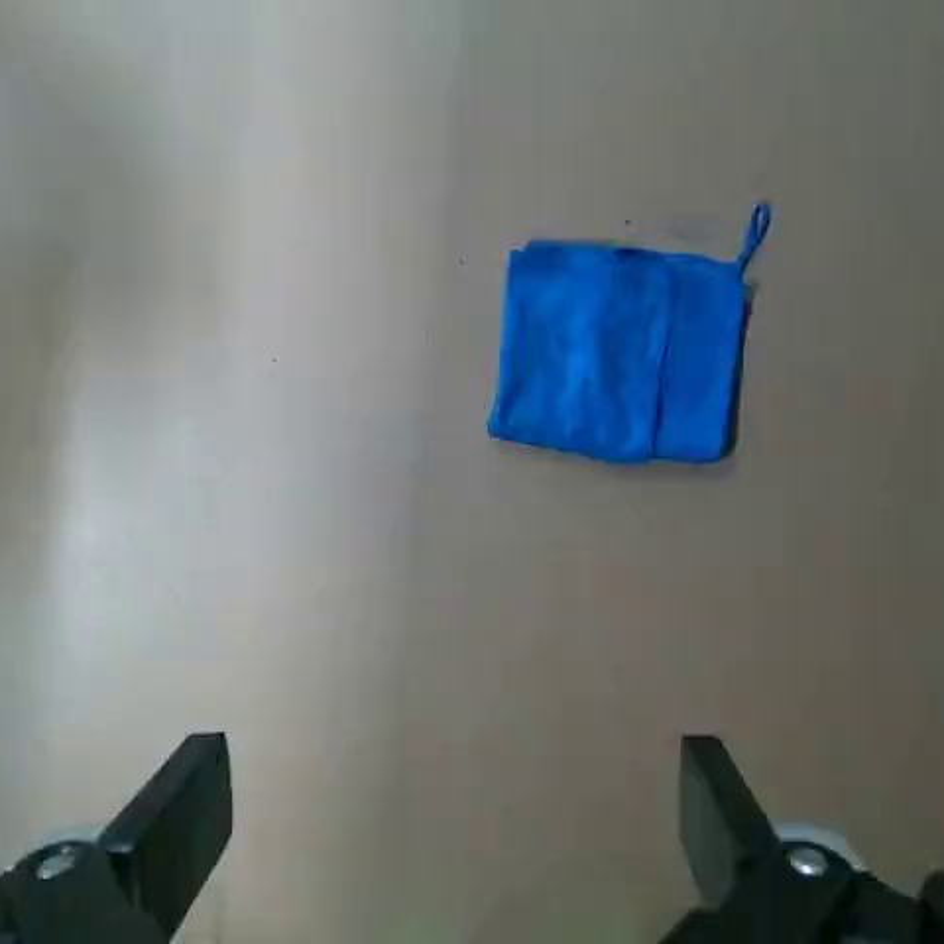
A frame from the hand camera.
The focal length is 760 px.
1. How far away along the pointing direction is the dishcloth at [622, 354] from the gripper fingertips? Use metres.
0.410 metres
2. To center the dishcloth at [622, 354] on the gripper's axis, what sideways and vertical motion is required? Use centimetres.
9.4 centimetres right / 9.5 centimetres up
